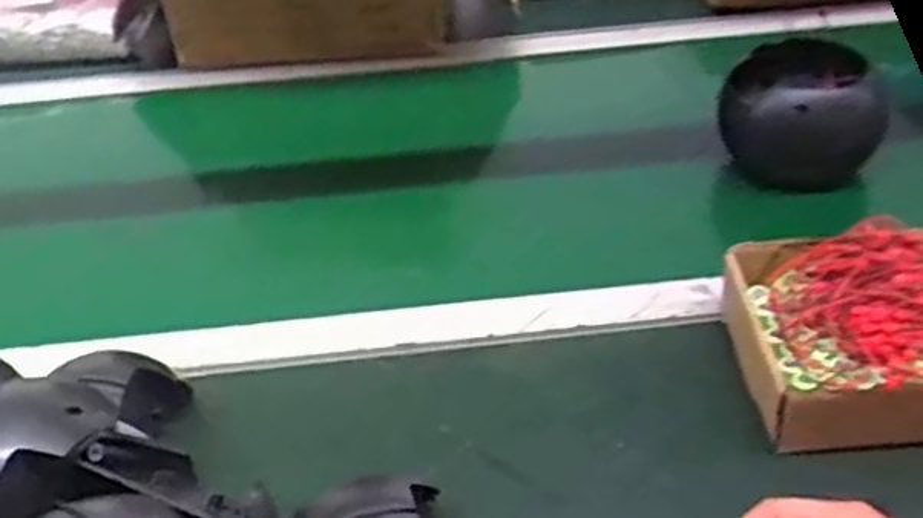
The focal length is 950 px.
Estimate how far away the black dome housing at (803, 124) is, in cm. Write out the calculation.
Endpoints: (717, 114), (889, 114)
Physical size ≈ 14.6 cm
Size in the image = 889 − 717 = 172 px
Distance = focal length × physical size ÷ size in the image = 950 × 14.6 ÷ 172 = 80.6 cm
